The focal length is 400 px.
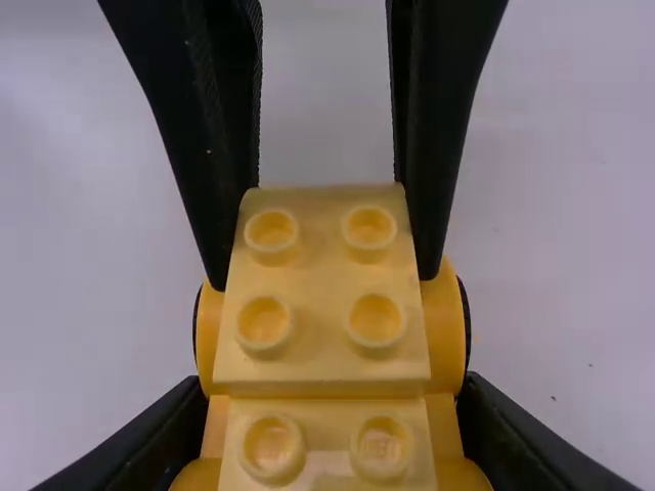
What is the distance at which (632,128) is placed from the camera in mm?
161

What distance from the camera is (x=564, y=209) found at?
13.7 centimetres

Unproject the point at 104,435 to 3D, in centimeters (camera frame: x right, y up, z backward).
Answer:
(-5.6, -4.6, -9.9)

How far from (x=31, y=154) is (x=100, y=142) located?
2.8cm

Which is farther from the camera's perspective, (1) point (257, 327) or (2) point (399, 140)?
(2) point (399, 140)

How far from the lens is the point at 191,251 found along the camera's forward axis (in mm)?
132

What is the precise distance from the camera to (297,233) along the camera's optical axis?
0.237 ft

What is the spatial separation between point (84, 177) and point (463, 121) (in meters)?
0.149

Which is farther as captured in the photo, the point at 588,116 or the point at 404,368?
the point at 588,116

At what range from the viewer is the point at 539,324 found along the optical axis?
0.112m

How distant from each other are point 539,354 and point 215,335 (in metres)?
0.085

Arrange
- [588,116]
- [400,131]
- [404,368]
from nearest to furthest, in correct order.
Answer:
[404,368], [400,131], [588,116]

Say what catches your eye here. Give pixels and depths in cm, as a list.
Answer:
- yellow brick [324,347]: 6.2 cm

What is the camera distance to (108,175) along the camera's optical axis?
155 millimetres

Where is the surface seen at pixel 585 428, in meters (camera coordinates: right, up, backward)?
(0.062, -0.043, -0.096)

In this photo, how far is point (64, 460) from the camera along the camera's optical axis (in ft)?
0.315

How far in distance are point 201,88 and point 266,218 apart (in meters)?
0.025

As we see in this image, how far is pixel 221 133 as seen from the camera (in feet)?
0.223
